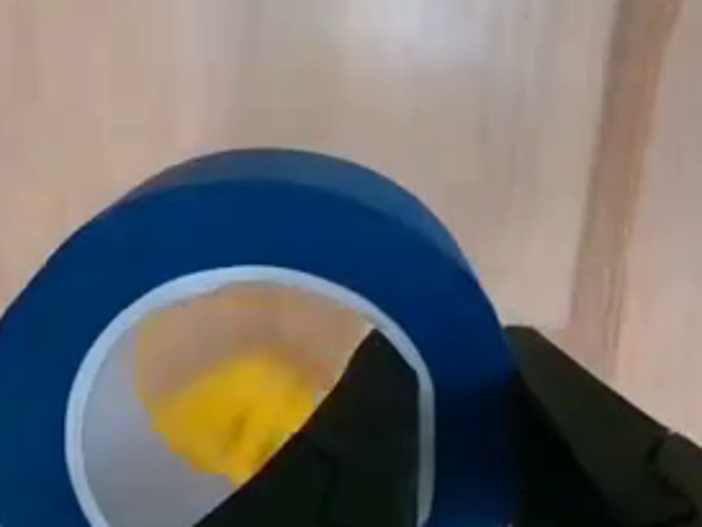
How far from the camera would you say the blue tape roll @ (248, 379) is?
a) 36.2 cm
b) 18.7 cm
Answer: b)
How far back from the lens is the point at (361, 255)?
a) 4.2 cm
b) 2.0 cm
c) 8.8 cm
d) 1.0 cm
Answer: c)
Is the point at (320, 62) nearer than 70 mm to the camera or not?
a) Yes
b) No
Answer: b)
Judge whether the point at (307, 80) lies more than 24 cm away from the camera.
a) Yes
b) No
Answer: b)
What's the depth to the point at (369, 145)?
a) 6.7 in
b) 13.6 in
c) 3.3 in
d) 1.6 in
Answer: a)
